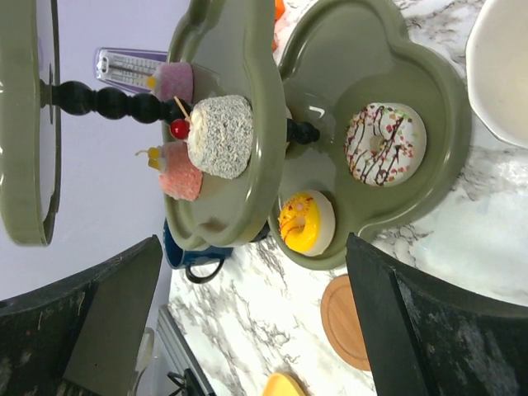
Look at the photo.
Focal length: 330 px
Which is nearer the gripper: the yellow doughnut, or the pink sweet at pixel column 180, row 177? The pink sweet.
